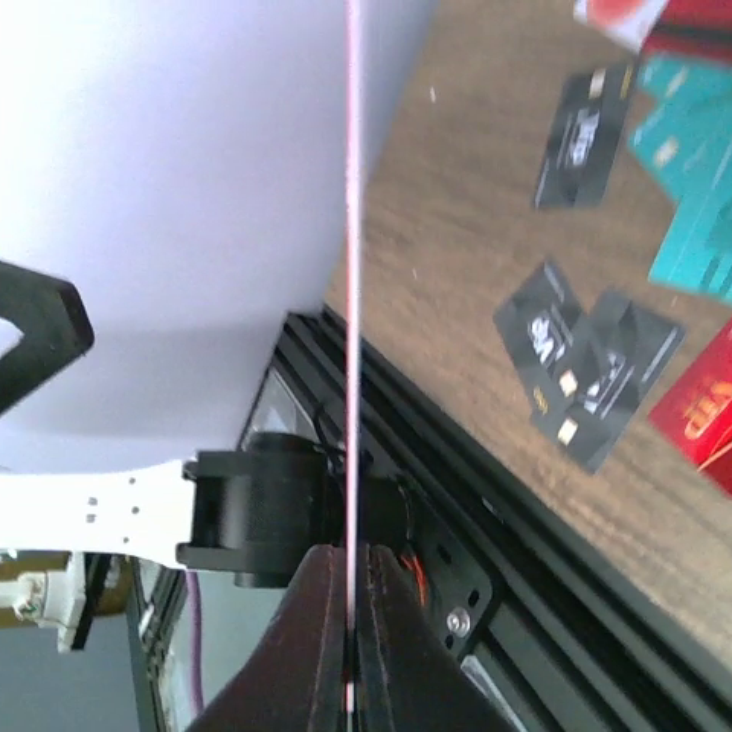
Q: Give me a length estimate for the black card near (589, 122). [cm] Reply in plain English.
A: Roughly 8.2 cm at its longest.
Q: So how far away from us is the black card near (589, 122) in this picture in cm? Reply in plain English.
A: Somewhere near 34.6 cm.
